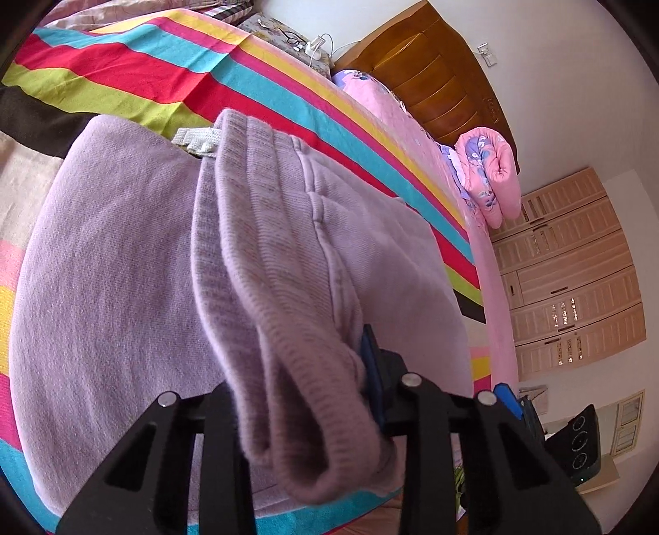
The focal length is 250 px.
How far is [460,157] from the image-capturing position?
1370 millimetres

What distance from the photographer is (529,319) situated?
1.929m

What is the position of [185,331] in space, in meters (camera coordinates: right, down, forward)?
(-0.063, 0.027, 0.097)

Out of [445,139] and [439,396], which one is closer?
[439,396]

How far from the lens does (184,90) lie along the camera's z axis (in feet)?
0.496

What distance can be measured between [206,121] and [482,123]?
1889 millimetres

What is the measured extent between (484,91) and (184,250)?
6.150 feet

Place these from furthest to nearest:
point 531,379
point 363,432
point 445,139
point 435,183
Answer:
point 531,379 > point 445,139 > point 435,183 > point 363,432

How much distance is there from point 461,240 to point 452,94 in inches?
48.17

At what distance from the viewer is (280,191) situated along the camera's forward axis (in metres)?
0.130

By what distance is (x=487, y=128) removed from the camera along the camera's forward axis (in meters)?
1.253

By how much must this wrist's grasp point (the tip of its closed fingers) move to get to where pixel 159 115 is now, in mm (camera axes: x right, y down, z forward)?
(-125, -151, 1)

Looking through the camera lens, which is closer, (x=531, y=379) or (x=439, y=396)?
(x=439, y=396)

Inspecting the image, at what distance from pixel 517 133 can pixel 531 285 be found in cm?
149.5

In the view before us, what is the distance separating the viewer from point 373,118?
41.3 centimetres

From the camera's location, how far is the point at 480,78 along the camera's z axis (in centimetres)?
102.5

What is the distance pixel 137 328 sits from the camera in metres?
0.082

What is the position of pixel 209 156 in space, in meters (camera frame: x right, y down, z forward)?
(-0.066, -0.064, 0.120)

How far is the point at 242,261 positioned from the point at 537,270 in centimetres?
286.0

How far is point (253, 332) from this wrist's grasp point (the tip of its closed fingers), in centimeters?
5.1

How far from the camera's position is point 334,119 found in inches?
12.10

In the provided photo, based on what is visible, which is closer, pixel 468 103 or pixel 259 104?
pixel 259 104

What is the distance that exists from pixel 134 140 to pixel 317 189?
0.109 metres

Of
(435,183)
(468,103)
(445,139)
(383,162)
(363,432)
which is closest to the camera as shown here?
(363,432)

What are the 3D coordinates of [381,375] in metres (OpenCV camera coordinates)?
(0.018, 0.036, 0.081)

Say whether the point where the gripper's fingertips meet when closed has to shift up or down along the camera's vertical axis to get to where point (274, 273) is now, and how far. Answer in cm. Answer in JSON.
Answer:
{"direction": "up", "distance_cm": 3.3}

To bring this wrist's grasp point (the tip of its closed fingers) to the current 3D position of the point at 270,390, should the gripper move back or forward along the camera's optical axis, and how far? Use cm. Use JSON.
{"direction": "back", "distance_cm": 5.6}
